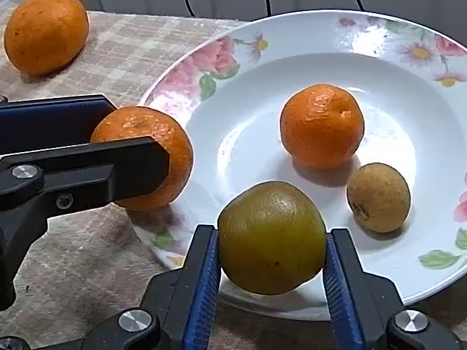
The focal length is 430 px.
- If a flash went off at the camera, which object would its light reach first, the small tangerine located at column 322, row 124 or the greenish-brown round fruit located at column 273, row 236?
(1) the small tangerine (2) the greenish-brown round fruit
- (2)
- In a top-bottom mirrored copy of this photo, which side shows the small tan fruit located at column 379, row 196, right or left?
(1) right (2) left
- (1)
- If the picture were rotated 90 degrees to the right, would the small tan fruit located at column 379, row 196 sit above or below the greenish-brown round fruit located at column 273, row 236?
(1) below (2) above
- (1)
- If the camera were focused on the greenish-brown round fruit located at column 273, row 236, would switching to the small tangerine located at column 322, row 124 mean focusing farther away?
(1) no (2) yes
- (2)
